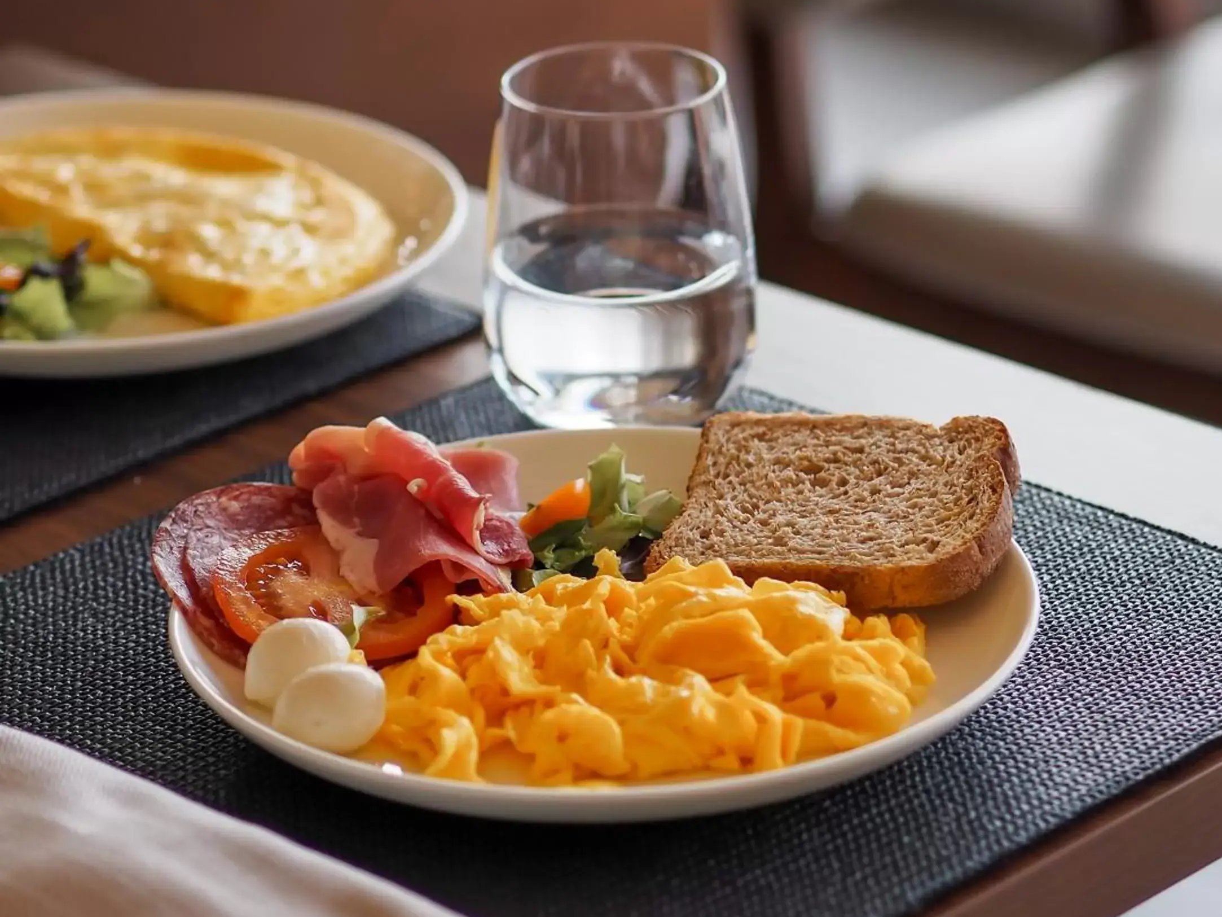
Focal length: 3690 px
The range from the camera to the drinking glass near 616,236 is 120.1 centimetres.
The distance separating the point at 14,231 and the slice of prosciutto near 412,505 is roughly 34.8 centimetres.
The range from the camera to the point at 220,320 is 131.8 centimetres.
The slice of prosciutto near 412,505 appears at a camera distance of 109.3 centimetres.
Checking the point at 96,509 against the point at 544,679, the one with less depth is the point at 544,679.
